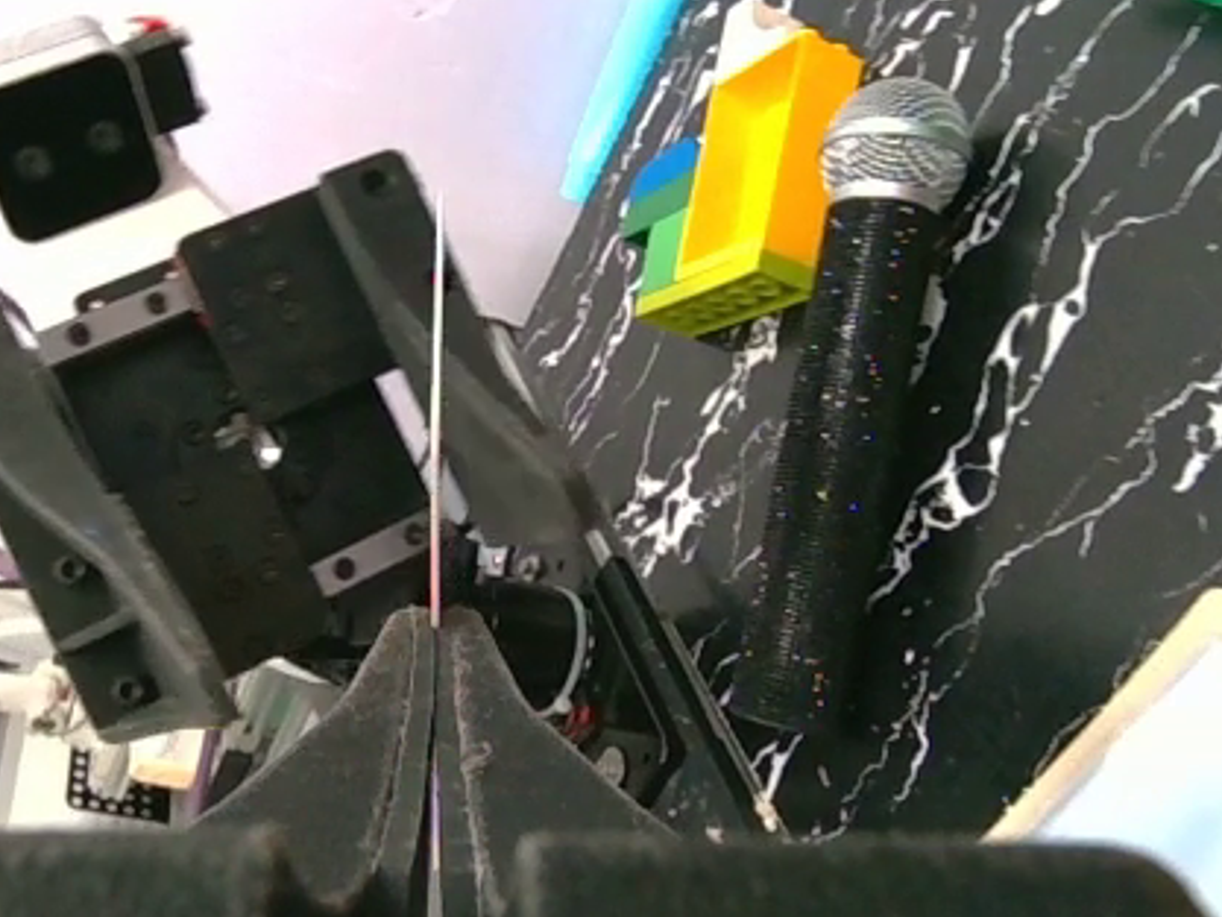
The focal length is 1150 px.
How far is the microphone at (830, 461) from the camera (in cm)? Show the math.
Real size ≈ 22.5 cm
Endpoints: (776, 726), (910, 80)
Size in the image = sqrt((910 - 776)^2 + (726 - 80)^2) = 660 px
Distance = focal length * real size / size in the image = 1150 * 22.5 / 660 = 39.2 cm
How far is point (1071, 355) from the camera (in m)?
0.349
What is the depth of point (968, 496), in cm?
37.3
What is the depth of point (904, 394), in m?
0.395
